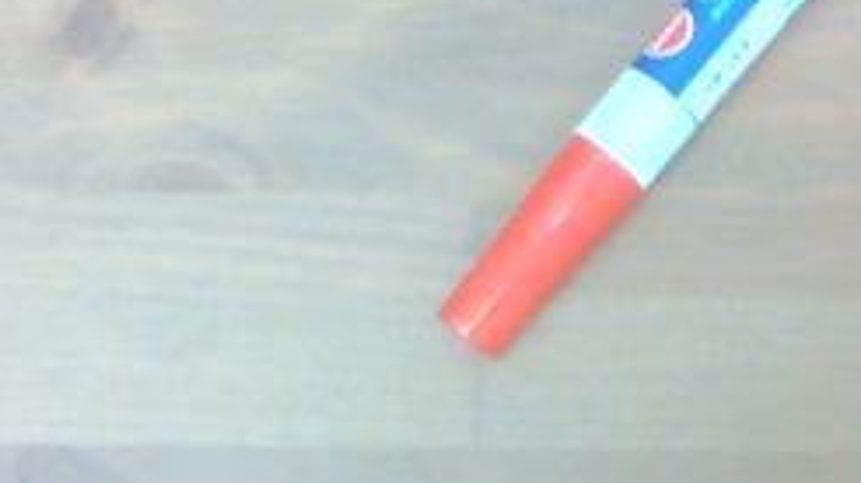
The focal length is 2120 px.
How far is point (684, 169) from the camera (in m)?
0.370
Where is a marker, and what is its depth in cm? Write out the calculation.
Position in the image: (726, 29)
Endpoints: (683, 3), (752, 61)
Size in the image = √((752 − 683)² + (61 − 3)²) = 90 px
Physical size ≈ 1.5 cm
Depth = focal length × physical size ÷ size in the image = 2120 × 1.5 ÷ 90 = 35.3 cm
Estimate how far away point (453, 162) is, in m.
0.371
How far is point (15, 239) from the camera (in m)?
0.371
